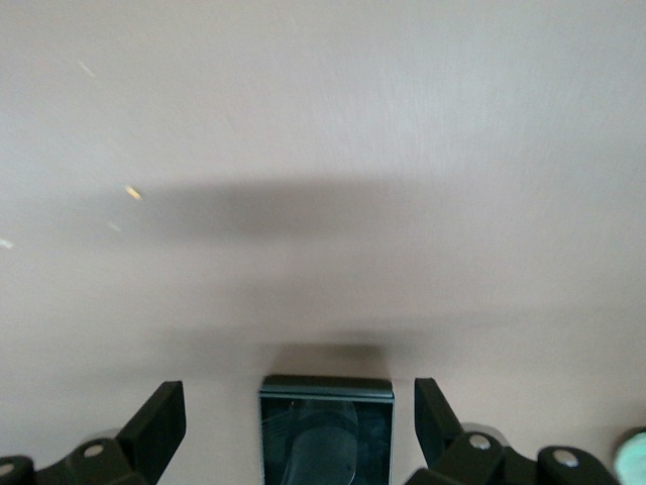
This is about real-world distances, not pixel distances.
- straight-line distance point (587, 192) to point (142, 221): 22.3 centimetres.
- range to point (383, 288): 20.3 centimetres.
- range to point (36, 370): 22.7 centimetres.
- lens-to-point (170, 313) distance: 21.4 centimetres.
- measured distance point (21, 36) to point (36, 370): 18.0 centimetres.
- point (587, 192) compared to point (475, 421), nearer: Point (587, 192).
- point (142, 221) distance from lens: 20.4 centimetres.
